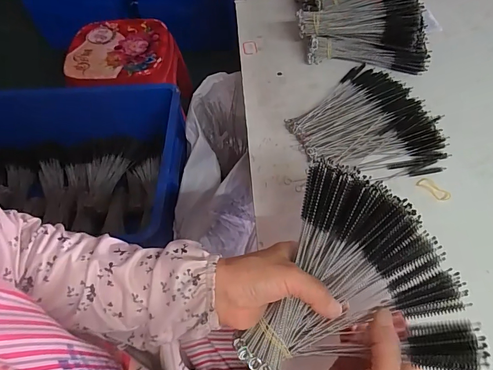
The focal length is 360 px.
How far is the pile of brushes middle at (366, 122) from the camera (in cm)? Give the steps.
Endpoints: (285, 122), (438, 122)
Actual size ~ 23.4 cm
Apparent size = 438 - 285 = 153 px
Depth = focal length * actual size / apparent size = 360 * 23.4 / 153 = 55.1 cm
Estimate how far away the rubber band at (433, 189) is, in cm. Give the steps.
Endpoints: (419, 179), (448, 200)
Actual size ~ 4.8 cm
Apparent size = sqrt((448 - 419)**2 + (200 - 179)**2) = 36 px
Depth = focal length * actual size / apparent size = 360 * 4.8 / 36 = 48.0 cm
